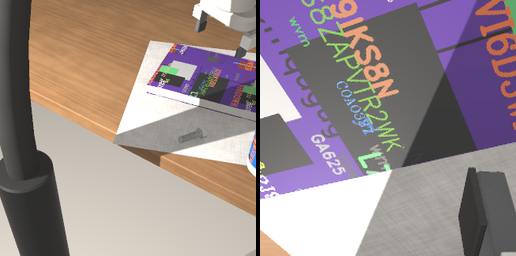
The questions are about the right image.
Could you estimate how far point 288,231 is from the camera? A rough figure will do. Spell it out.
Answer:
Thirty centimetres.
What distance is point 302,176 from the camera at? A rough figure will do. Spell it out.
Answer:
Twenty-four centimetres.
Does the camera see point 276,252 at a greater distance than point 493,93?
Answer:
Yep.
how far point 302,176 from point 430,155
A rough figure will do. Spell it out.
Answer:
Seven centimetres.
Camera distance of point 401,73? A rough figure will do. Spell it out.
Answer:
Nineteen centimetres.
